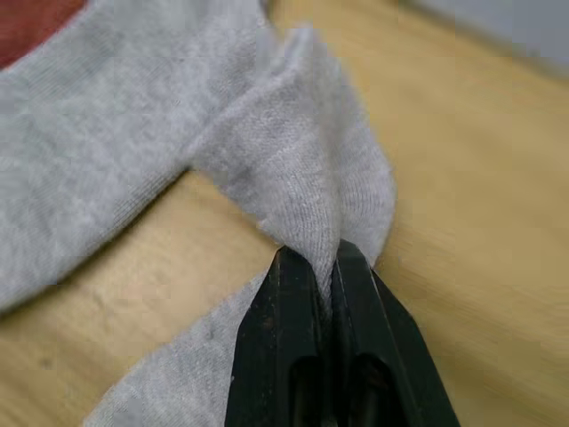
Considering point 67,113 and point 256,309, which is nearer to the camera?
point 256,309

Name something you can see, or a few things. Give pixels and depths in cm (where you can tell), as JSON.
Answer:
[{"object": "outermost grey sock", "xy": [293, 170], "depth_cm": 8.1}, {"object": "plank table", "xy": [480, 178]}]

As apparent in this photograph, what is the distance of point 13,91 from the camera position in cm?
11.2

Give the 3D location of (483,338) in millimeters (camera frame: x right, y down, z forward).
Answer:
(65, 41, 110)

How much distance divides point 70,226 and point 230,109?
6.0 cm

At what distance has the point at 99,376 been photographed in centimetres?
10.0

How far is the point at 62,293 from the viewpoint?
0.105m

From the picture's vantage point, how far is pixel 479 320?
11.2 cm

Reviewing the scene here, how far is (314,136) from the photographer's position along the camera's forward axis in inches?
3.29

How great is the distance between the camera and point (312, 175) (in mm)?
81

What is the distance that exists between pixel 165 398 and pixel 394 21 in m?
0.168

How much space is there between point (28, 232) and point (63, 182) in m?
0.018

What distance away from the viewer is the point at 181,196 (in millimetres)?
111

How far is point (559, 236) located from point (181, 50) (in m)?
0.151

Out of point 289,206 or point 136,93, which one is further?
point 136,93

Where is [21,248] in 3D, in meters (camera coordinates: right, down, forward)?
(-0.076, 0.011, 0.099)

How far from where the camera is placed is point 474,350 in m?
0.109
